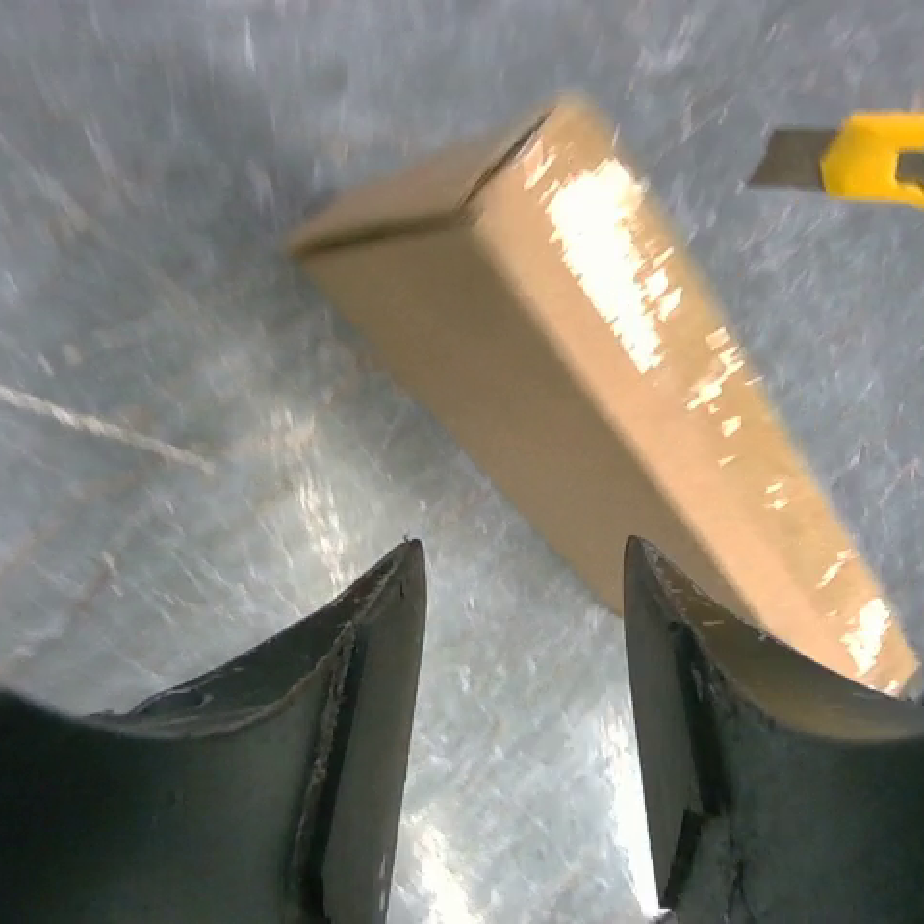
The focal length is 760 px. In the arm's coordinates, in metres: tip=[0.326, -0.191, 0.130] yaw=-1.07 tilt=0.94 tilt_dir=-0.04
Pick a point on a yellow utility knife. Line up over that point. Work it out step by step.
Yellow utility knife: at (909, 158)
Going straight down, the gripper lands at: (306, 489)
Error right in the image ≈ 0.101 m
Error up in the image ≈ 0.088 m
Image right, in the arm's axes = (cos(yaw), sin(yaw)) = (cos(-1.07), sin(-1.07)) = (0.480, -0.877)
Image up, in the arm's axes = (-sin(yaw), cos(yaw)) = (0.877, 0.480)
Move = error right · image right + error up · image up = 0.101 · (0.480, -0.877) + 0.088 · (0.877, 0.480) = (0.126, -0.046) m
Target = tip + move = (0.326, -0.191) + (0.126, -0.046) = (0.452, -0.237) m
Distance to move = √(0.126² + (-0.046)²) = 0.134 m
Already lined up (within 0.02 m)? 0.134 ≥ 0.02, so no
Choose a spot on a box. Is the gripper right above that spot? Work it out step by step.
Box: at (514, 274)
Going straight down, the gripper lands at: (306, 489)
Error right in the image ≈ -0.003 m
Error up in the image ≈ 0.055 m
Image right, in the arm's axes = (cos(yaw), sin(yaw)) = (cos(-1.07), sin(-1.07)) = (0.480, -0.877)
Image up, in the arm's axes = (-sin(yaw), cos(yaw)) = (0.877, 0.480)
Move = error right · image right + error up · image up = -0.003 · (0.480, -0.877) + 0.055 · (0.877, 0.480) = (0.047, 0.029) m
Target = tip + move = (0.326, -0.191) + (0.047, 0.029) = (0.373, -0.162) m
Distance to move = √(0.047² + 0.029²) = 0.055 m
Lined up (within 0.02 m)? 0.055 ≥ 0.02, so no
